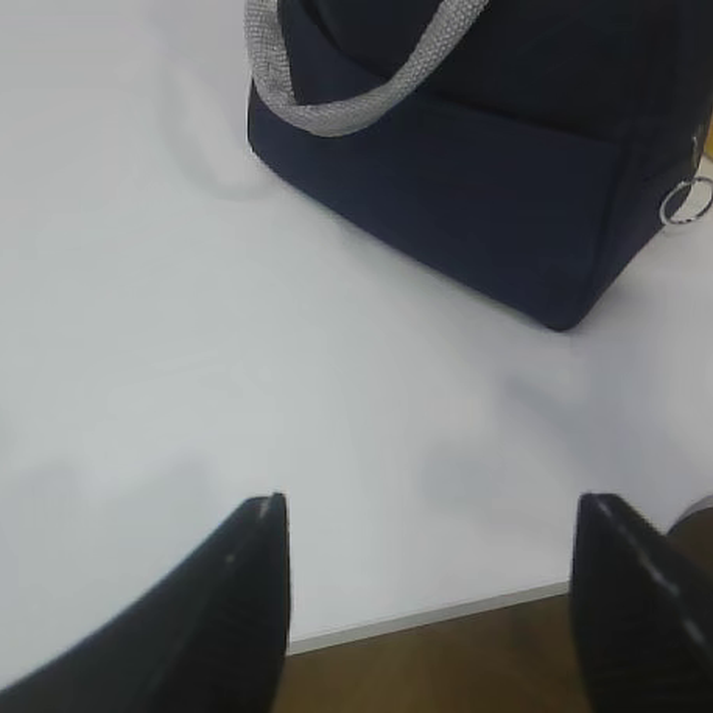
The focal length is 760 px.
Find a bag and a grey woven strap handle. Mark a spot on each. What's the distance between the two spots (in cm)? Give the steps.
Bag: pixel (516, 140), depth ≈ 29.3 cm
Grey woven strap handle: pixel (340, 117), depth ≈ 30.6 cm
Difference across the image ≈ 7.0 cm
Depth difference = 30.6 − 29.3 = 1.3 cm
Straight-line distance = √(difference across the image² + depth difference²) = √(7.0² + 1.3²) = 7.1 cm
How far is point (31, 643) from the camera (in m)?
0.26
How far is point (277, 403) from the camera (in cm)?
32.4
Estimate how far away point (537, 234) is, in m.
0.32
